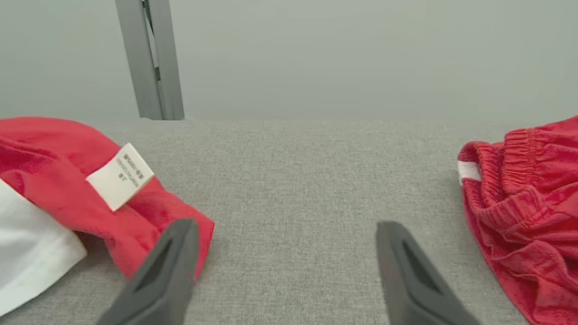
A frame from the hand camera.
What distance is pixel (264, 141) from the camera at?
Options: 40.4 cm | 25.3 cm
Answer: 40.4 cm
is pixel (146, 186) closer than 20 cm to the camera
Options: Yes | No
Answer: No
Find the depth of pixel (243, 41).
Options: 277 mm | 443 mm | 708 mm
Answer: 708 mm
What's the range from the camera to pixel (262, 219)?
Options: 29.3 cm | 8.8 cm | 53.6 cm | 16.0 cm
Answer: 29.3 cm
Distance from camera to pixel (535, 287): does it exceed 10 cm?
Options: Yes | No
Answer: Yes
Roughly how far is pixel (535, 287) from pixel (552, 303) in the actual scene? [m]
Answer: 0.014 m
